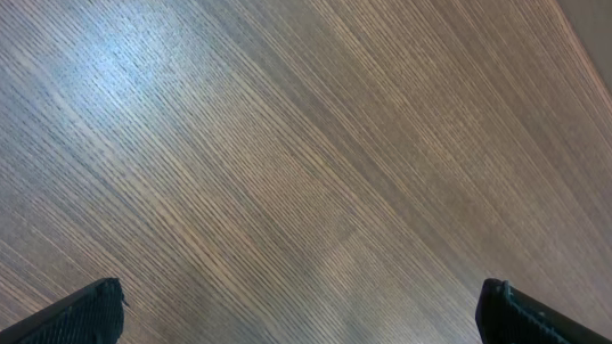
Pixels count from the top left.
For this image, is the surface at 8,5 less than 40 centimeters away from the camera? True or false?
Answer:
True
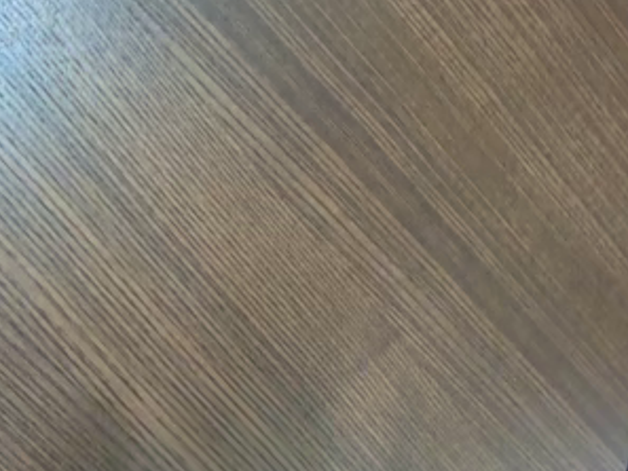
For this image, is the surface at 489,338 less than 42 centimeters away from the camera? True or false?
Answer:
True
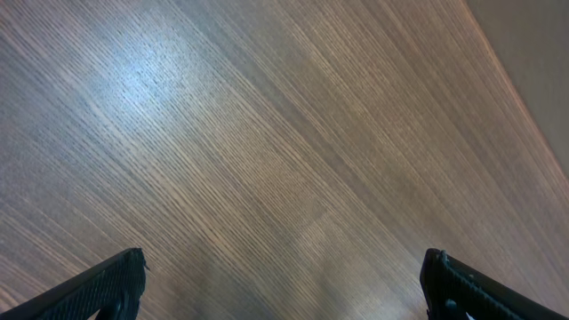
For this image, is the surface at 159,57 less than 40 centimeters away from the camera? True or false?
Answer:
True
